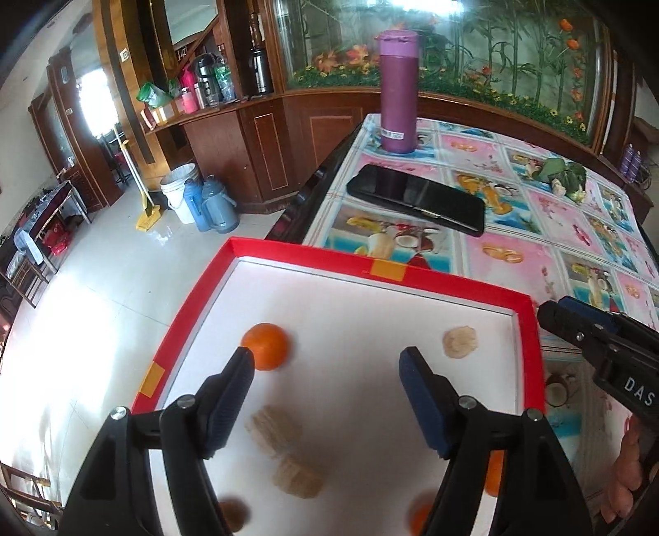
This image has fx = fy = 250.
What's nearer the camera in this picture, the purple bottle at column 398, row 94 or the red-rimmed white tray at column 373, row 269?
The red-rimmed white tray

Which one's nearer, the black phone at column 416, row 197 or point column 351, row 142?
The black phone at column 416, row 197

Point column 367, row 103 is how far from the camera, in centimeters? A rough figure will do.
97 centimeters

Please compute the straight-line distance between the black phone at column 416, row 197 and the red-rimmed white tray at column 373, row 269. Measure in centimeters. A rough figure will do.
14 centimeters

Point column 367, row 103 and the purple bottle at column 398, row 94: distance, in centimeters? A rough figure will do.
88 centimeters

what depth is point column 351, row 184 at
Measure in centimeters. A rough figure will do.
29 centimeters

